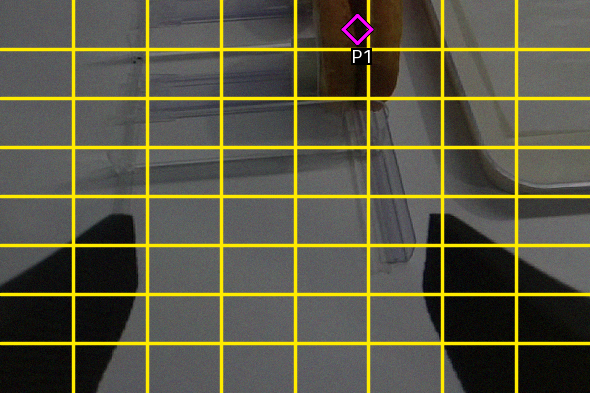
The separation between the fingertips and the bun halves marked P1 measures 0.190 metres.
